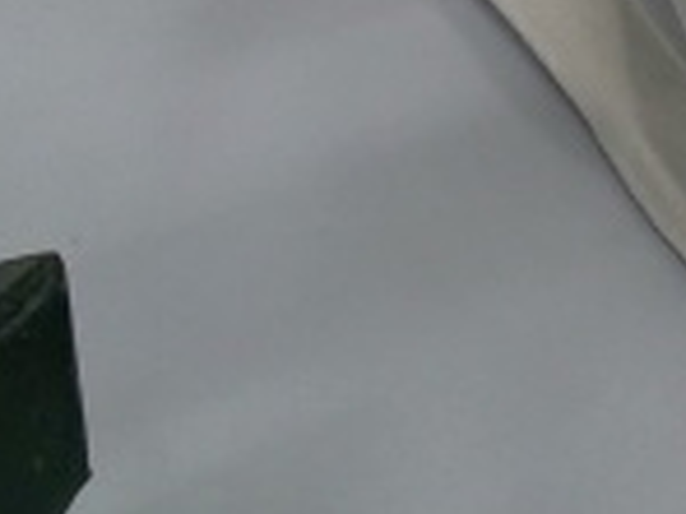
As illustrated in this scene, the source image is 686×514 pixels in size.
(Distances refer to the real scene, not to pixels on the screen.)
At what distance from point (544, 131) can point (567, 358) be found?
4.5cm

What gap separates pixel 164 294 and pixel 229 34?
0.168 ft

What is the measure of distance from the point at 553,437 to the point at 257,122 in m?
0.076

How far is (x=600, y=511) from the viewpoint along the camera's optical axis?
16.8cm

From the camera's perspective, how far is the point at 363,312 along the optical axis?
17.3cm

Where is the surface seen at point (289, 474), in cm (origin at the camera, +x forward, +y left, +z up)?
(16.2, 0.8, -3.5)

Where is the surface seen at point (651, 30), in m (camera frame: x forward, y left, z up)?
(0.191, -0.061, 0.045)

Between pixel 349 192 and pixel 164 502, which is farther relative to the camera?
pixel 349 192

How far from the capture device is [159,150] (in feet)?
0.583

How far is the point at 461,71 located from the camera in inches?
7.58

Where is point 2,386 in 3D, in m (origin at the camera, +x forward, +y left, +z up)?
(0.082, 0.027, -0.010)

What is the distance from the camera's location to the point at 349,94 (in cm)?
18.7

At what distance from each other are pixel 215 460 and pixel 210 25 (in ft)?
0.261

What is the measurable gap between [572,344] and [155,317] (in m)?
0.072

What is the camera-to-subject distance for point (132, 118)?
0.587 feet

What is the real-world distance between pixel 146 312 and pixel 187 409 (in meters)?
0.018

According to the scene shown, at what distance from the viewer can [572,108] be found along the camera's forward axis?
193 millimetres

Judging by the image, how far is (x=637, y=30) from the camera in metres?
0.193

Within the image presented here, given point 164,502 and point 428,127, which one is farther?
point 428,127

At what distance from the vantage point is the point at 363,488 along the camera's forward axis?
0.536 ft
